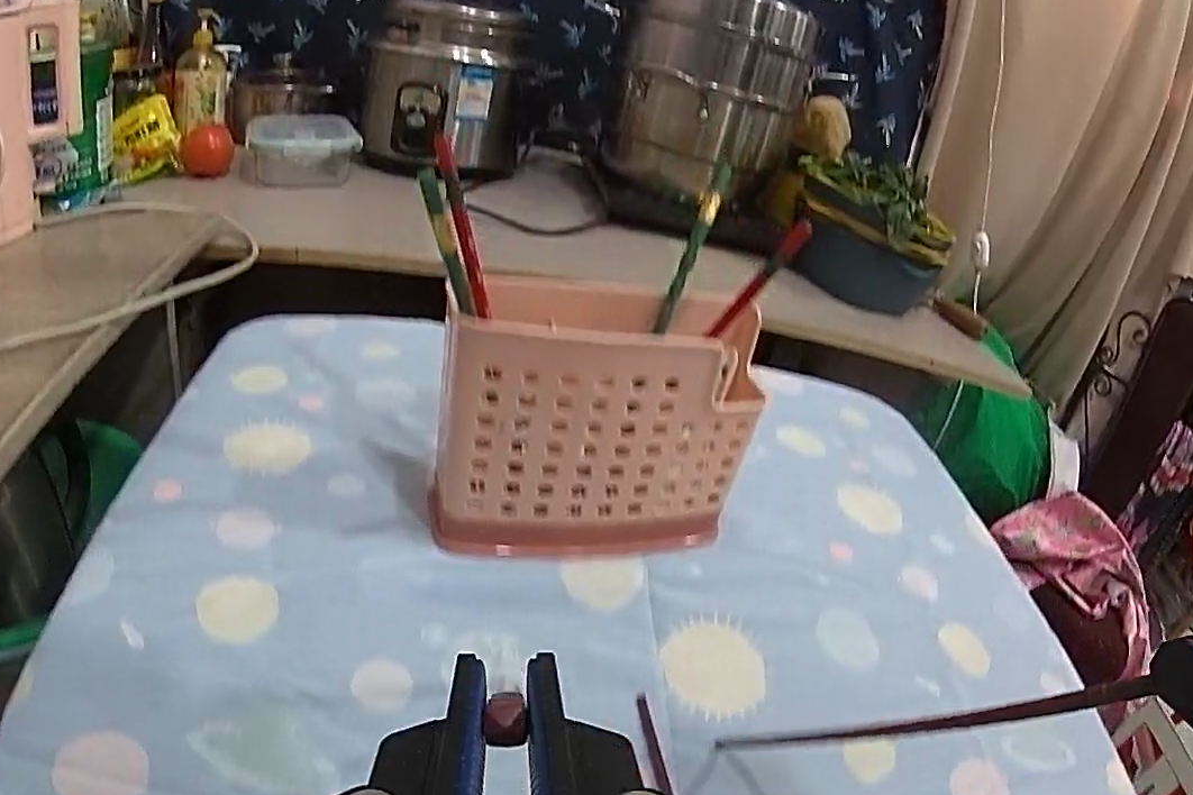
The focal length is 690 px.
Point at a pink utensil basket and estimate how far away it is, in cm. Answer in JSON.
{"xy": [588, 436], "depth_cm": 36.0}
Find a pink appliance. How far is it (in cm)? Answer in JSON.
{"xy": [7, 71], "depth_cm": 42.9}
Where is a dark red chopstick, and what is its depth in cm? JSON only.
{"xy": [786, 248], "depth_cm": 31.1}
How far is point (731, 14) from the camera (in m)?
0.669
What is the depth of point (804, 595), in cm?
40.5
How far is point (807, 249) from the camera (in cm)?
83.7
